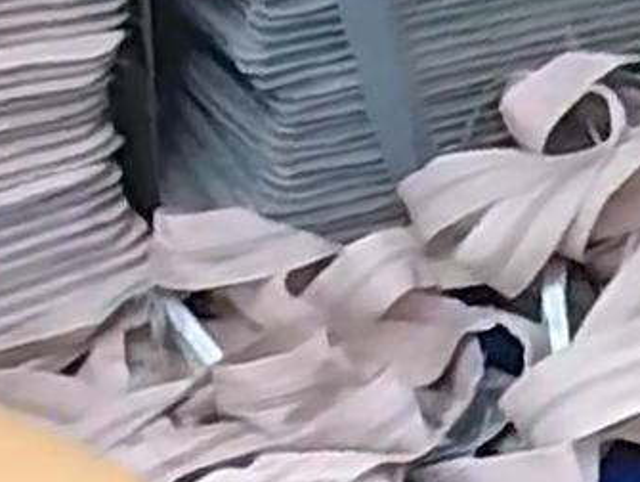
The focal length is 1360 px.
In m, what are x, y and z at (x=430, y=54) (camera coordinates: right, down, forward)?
(0.066, -0.111, 0.803)

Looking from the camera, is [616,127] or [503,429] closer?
[503,429]

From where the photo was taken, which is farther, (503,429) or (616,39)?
(616,39)

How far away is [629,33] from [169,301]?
33.9cm

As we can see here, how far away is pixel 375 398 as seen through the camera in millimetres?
627

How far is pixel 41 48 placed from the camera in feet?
2.40

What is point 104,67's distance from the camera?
75.1 cm

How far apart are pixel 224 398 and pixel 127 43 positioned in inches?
8.42

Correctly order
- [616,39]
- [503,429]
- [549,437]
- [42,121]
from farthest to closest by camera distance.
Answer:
[616,39] → [42,121] → [503,429] → [549,437]

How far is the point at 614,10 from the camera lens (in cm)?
84.1

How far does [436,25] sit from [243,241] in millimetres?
175

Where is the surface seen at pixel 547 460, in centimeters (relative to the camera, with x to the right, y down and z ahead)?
(10.1, 9.7, 60.3)

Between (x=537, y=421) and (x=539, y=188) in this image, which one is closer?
(x=537, y=421)

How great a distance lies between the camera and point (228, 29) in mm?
768

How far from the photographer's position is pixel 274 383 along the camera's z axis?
66.8 centimetres

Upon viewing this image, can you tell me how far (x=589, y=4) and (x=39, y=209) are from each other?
356mm

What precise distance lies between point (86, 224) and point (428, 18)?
231 mm

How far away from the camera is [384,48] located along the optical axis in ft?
2.55

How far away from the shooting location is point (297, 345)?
669 millimetres

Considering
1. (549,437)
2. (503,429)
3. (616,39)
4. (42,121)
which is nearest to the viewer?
(549,437)

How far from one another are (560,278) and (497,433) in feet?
0.36

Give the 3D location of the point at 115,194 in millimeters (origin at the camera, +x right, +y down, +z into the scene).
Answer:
(-116, -27, 782)

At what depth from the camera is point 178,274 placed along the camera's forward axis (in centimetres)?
73.7
